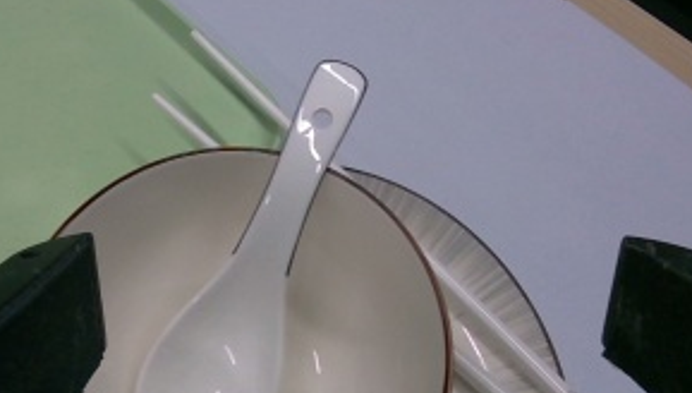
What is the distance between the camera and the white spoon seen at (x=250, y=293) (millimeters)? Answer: 163
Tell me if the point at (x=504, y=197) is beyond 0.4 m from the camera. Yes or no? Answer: No
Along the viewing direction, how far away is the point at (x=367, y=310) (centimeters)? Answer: 16.9
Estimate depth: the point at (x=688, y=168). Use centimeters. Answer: 31.7
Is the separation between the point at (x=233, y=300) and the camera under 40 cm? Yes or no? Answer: Yes
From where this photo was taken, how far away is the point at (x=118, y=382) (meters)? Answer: 0.155
